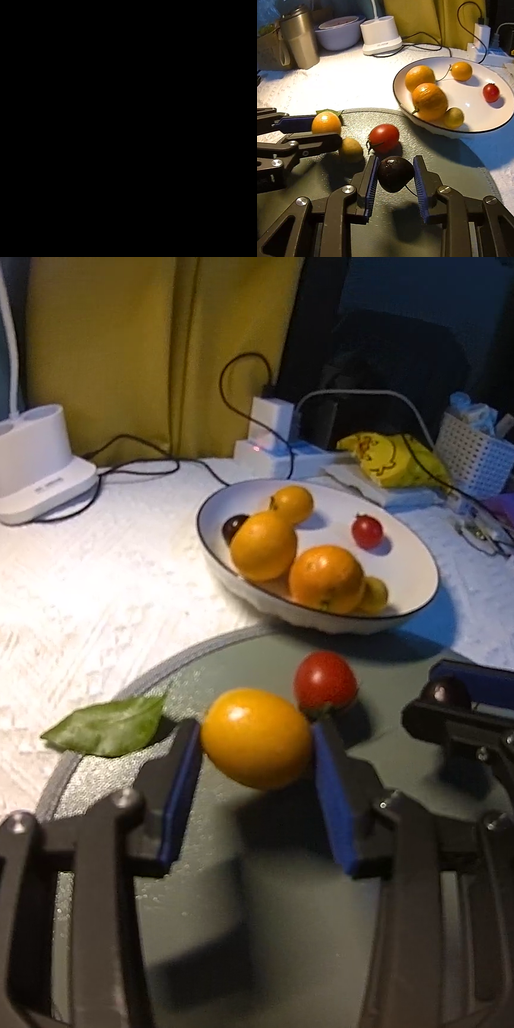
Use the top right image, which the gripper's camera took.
**At what distance from the camera does the white bowl @ (x=494, y=128) appear?**
Approximately 13.7 centimeters.

**Tell me if the tomato @ (x=384, y=137) is wider than 1 centimeter. (yes/no)**
Yes

**The dark fruit @ (x=395, y=174) or the grey mat @ (x=448, y=156): which one is nearer the camera?**
I'd say the dark fruit.

